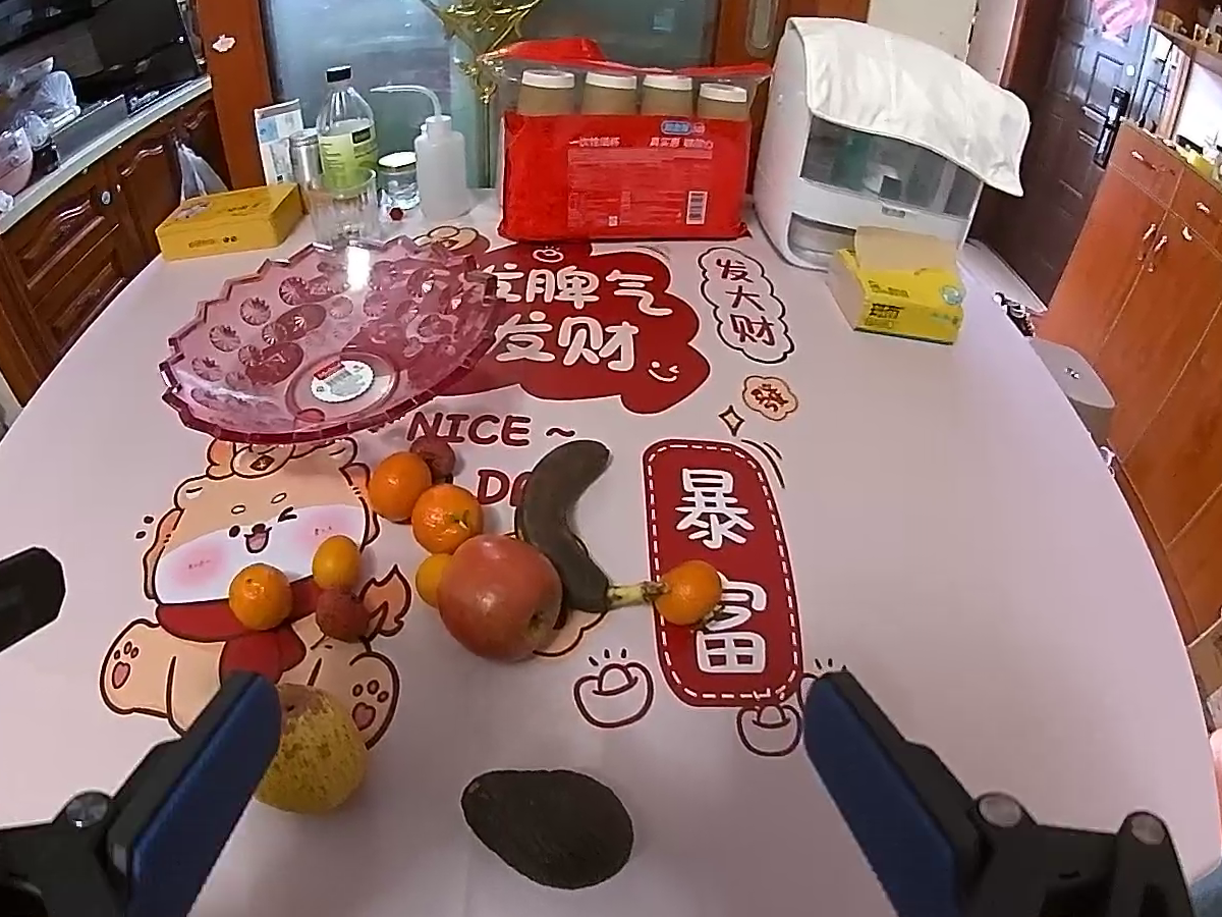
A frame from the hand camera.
> Tell me which of the red apple at (x=498, y=590) and the pink fruit bowl at (x=323, y=345) is more distant from the lens.
the pink fruit bowl
> Estimate the red apple at (x=498, y=590)'s real width, not how big it looks in the image. Answer in centimeters.
6.4cm
